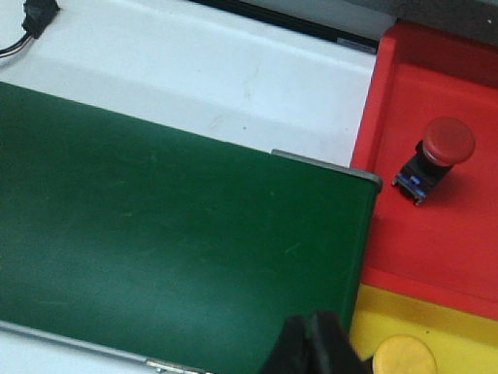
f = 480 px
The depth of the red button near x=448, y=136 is 34 centimetres.
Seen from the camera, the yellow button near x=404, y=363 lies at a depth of 28 centimetres.
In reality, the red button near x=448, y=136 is 4 centimetres wide.
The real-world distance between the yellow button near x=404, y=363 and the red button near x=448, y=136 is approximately 16 centimetres.
